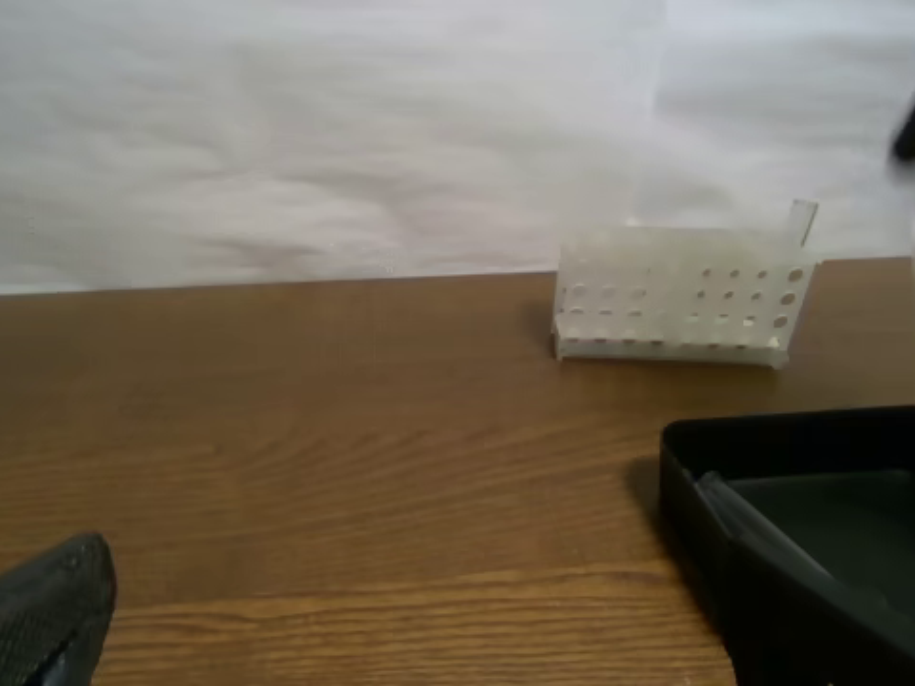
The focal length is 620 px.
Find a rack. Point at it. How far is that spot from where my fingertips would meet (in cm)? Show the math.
Where the fingertips would meet: pixel (412, 571), depth ≈ 9.7 cm
Rack: pixel (681, 296), depth ≈ 47.7 cm
Ahead = object depth − fingertip depth = 47.7 − 9.7 = 38.0 cm
Right of the fingertips ≈ 20.9 cm
Down from the fingertips ≈ -7.3 cm
Total distance = √(ahead² + right² + down²) = √(38.0² + 20.9² + (-7.3)²) = 44.0 cm
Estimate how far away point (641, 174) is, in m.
0.612
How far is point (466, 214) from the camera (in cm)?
61.6
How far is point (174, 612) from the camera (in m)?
0.292
